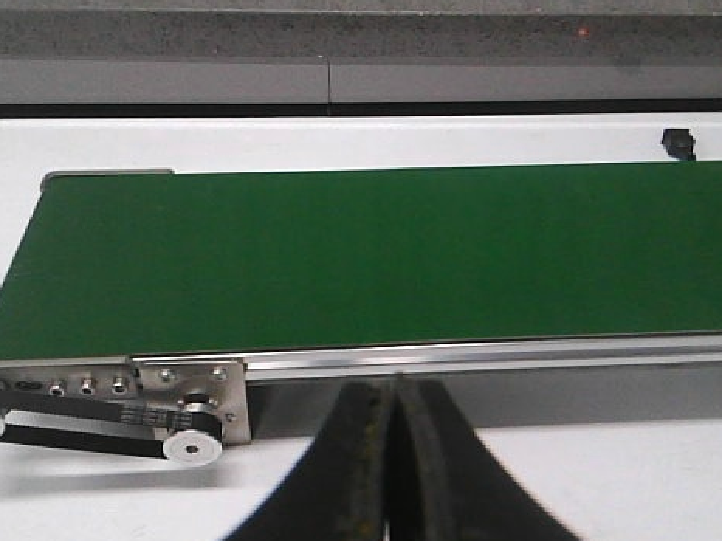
**Question:** What's the range from the camera to the spot at x=338, y=286 in cm? Number only.
**Answer:** 40.7

**Question:** quick q: the spot at x=357, y=121 under 120 centimeters from the cam?
**Answer:** yep

**Question:** So how far away from us is the spot at x=690, y=59 in this picture in cm? Number only.
**Answer:** 63.6

**Question:** How far does the spot at x=467, y=254 lie from the point of view of this shot in cm? Number only.
**Answer:** 42.5

**Question:** What's the range from the camera to the spot at x=628, y=428 in cm? Number only.
**Answer:** 42.1

**Question:** Please estimate how far the spot at x=178, y=400 lies from the spot at x=363, y=196. Give it in cm. Number only.
**Answer:** 16.5

**Question:** distance from camera to the spot at x=363, y=196 in cm? Number only.
**Answer:** 46.5

